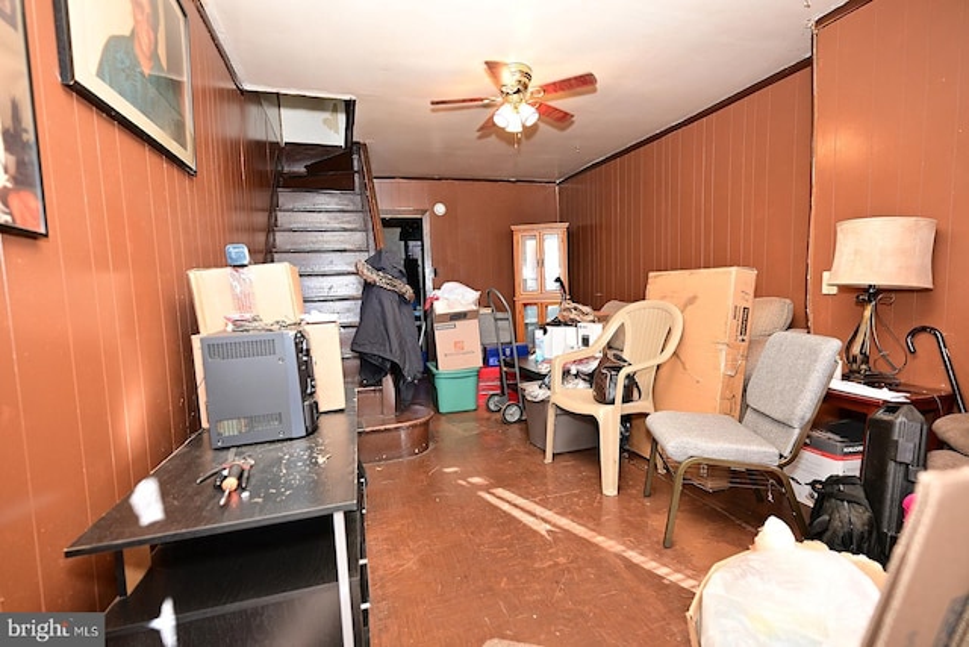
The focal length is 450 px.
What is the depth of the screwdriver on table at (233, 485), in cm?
118.4
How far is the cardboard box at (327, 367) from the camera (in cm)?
188.5
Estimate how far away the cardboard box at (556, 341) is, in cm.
377.1
